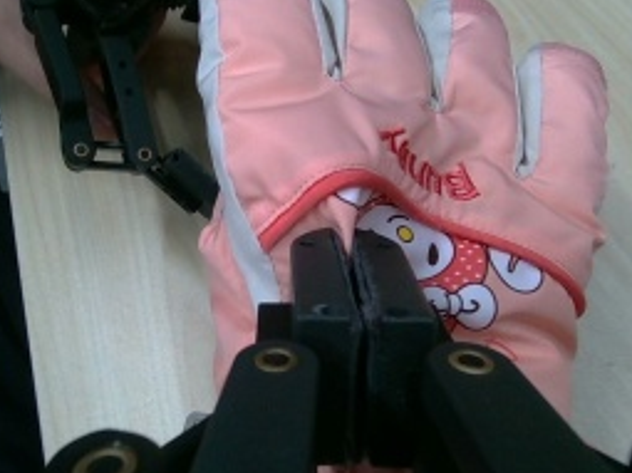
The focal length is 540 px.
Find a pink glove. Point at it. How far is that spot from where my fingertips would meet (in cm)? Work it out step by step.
Where the fingertips would meet: at (329, 263), depth ≈ 11.2 cm
Pink glove: at (380, 130), depth ≈ 11.9 cm
Ahead = object depth − fingertip depth = 11.9 − 11.2 = 0.7 cm
Right of the fingertips ≈ 1.2 cm
Down from the fingertips ≈ -2.9 cm
Total distance = √(ahead² + right² + down²) = √(0.7² + 1.2² + (-2.9)²) = 3.2 cm
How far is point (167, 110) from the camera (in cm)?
26.8
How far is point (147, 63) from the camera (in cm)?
28.5
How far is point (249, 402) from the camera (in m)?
0.061
